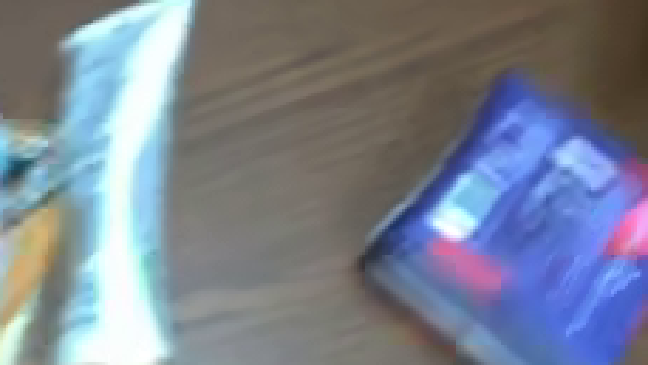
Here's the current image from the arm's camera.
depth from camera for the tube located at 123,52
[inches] Around 16.9 in.
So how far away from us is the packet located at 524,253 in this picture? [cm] It's 43.4 cm away.
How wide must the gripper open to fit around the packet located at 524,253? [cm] My estimate is 12.2 cm.
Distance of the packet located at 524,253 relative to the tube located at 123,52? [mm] roughly 210 mm
